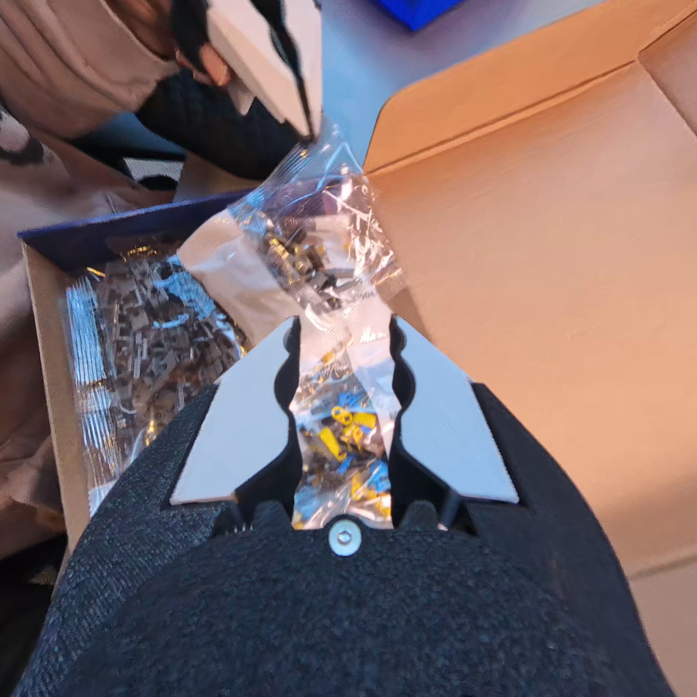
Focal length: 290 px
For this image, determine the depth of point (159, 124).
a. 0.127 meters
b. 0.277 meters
b. 0.277 meters

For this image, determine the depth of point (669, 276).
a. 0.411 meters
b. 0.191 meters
b. 0.191 meters

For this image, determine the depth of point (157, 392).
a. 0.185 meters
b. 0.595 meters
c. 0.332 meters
a. 0.185 meters

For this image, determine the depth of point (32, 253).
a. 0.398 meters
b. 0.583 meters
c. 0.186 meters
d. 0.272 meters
c. 0.186 meters

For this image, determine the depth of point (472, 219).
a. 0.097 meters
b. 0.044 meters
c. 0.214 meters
c. 0.214 meters

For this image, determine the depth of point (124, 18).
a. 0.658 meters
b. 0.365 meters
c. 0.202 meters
c. 0.202 meters

